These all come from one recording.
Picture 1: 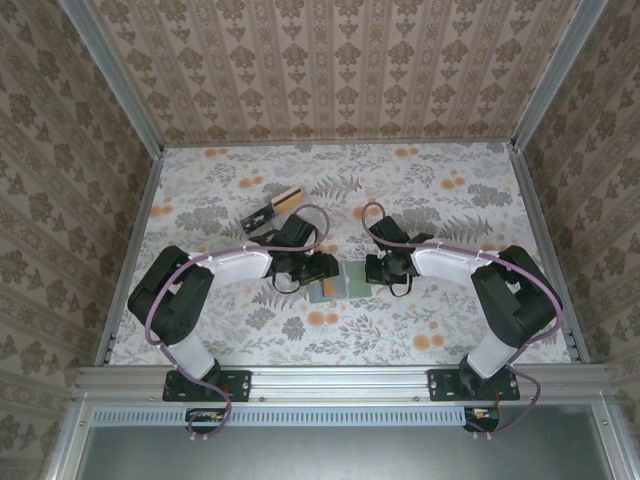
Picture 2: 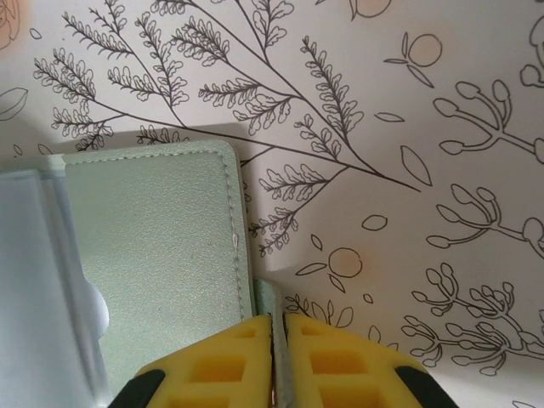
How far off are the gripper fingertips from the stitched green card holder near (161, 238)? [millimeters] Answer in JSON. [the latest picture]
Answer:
{"result_mm": 44}
